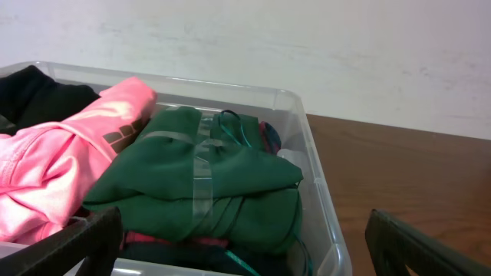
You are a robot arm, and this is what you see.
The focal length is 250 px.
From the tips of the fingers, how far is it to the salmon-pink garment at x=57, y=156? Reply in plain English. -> approx 15.0 centimetres
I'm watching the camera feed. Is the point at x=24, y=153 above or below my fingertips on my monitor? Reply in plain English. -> The point at x=24, y=153 appears above the fingertips in the 2D image.
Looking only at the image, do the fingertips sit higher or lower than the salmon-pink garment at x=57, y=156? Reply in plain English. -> The fingertips are lower in the image.
